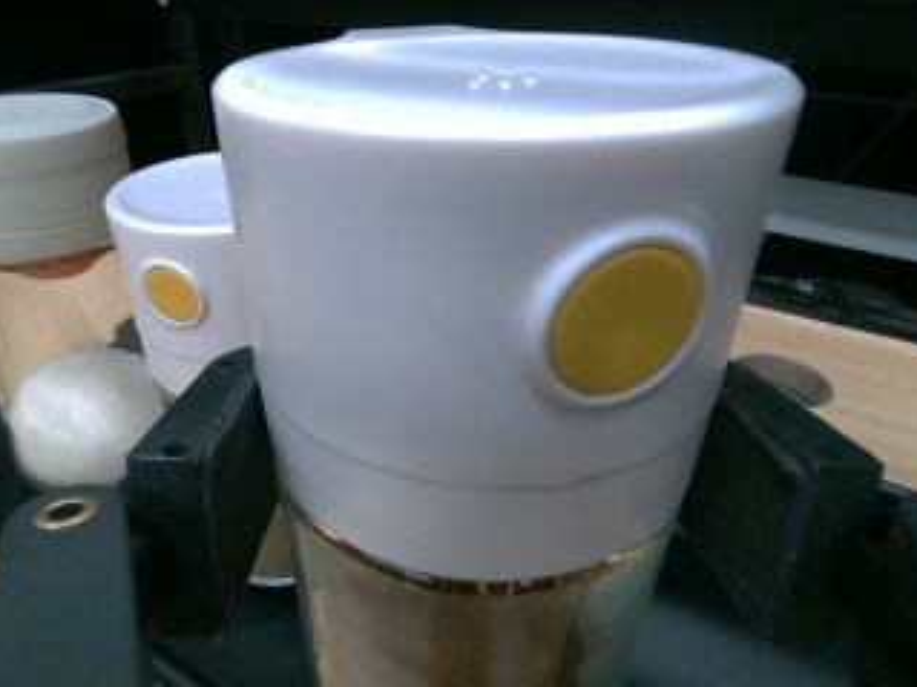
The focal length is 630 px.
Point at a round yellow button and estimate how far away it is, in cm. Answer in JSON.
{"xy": [173, 294], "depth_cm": 14.0}
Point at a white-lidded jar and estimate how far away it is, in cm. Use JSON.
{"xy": [15, 156], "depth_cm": 16.6}
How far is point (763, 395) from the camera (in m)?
0.077
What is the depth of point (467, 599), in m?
0.066
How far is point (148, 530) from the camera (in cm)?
6.6
